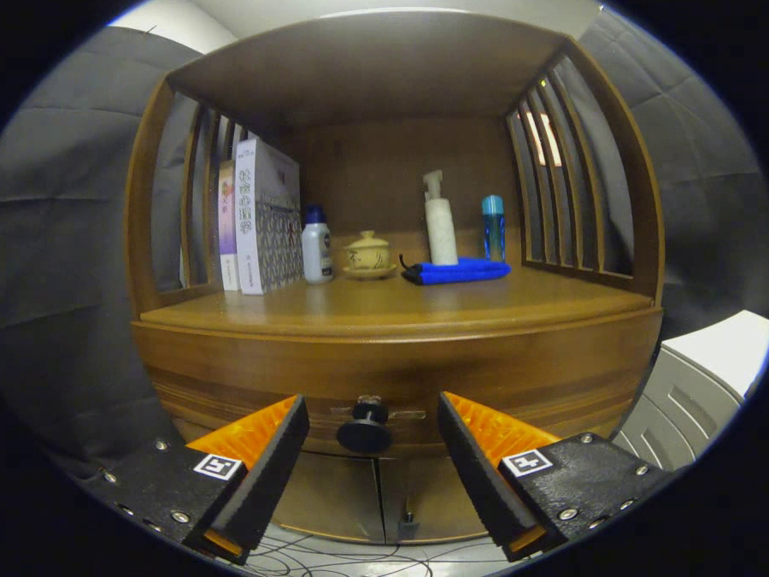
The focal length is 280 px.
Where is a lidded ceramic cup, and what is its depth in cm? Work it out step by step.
Position in the image: (367, 256)
Endpoints: (346, 254), (390, 254)
Span in pixels = 390 - 346 = 44 px
Physical span ~ 6.7 cm
Depth = focal length * physical span / span in pixels = 280 * 6.7 / 44 = 42.6 cm
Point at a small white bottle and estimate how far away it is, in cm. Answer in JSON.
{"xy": [317, 246], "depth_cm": 40.4}
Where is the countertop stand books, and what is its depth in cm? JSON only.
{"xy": [263, 218], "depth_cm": 35.7}
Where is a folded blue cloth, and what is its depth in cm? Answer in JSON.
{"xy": [458, 272], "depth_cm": 35.6}
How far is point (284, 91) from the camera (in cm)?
34.4
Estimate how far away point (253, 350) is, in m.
0.203
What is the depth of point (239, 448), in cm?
8.5
